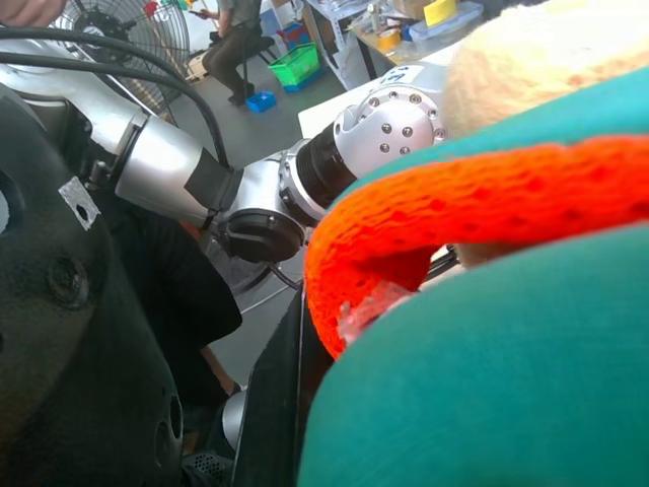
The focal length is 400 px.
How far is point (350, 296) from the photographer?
66 millimetres

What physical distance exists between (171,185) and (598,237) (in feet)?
0.91

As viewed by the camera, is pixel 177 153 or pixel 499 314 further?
pixel 177 153

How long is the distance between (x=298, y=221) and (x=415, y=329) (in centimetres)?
25.4

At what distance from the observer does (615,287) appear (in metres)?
0.04

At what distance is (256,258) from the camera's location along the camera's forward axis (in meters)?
0.32

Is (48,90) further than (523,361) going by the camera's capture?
Yes

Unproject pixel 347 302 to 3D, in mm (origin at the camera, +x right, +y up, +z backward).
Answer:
(5, -10, -66)

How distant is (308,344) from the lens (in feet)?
0.22

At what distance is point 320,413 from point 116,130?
261 mm

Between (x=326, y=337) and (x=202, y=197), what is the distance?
0.25 meters

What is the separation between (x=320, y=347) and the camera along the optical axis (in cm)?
6.7

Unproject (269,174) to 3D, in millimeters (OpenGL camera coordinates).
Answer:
(-38, 53, -306)

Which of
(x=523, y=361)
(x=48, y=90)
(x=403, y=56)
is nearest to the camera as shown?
(x=523, y=361)

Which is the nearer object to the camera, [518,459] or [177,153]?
[518,459]

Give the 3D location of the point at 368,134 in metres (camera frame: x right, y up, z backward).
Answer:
(0.030, 0.066, -0.243)

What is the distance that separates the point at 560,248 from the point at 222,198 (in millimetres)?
277

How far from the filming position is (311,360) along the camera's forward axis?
0.07 meters

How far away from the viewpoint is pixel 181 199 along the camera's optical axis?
0.29 metres

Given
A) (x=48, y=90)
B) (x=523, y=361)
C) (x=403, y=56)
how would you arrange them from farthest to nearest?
(x=403, y=56), (x=48, y=90), (x=523, y=361)

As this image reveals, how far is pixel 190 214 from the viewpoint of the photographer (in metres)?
0.30

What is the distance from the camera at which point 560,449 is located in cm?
4.5

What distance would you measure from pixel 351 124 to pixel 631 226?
0.712 ft
